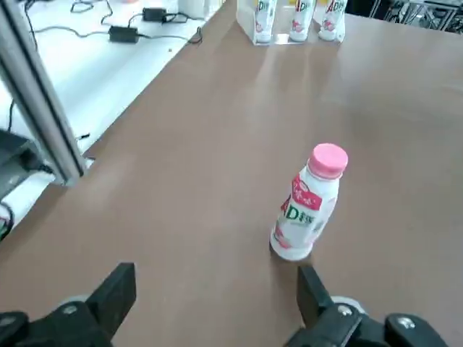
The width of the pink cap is 4 centimeters.
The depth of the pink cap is 30 centimeters.
